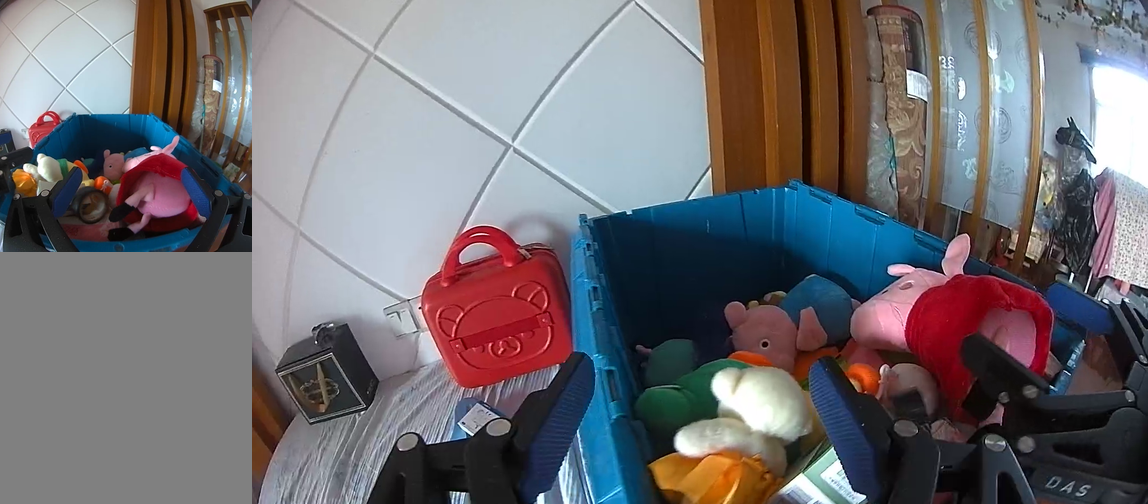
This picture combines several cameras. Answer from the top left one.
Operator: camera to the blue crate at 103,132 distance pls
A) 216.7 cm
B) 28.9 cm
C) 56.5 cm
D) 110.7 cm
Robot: C
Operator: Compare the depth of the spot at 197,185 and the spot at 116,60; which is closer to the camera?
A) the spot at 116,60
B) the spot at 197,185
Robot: B
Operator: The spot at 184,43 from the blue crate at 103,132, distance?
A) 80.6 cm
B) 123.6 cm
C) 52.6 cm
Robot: A
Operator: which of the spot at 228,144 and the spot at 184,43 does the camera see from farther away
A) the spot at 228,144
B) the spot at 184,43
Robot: A
